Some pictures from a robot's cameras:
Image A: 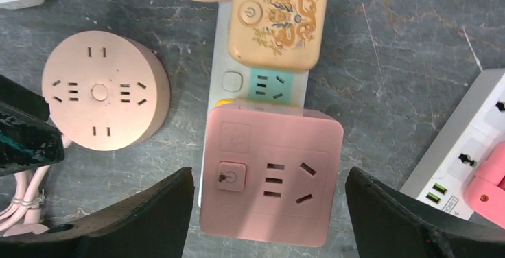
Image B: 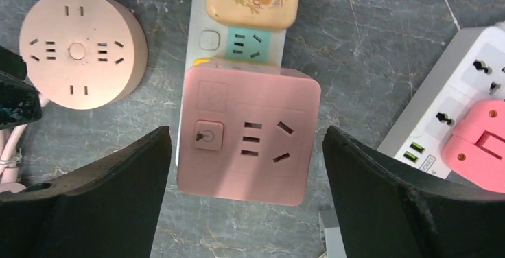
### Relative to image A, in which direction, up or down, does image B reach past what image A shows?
Down.

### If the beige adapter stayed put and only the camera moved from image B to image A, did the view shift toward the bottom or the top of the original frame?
The top.

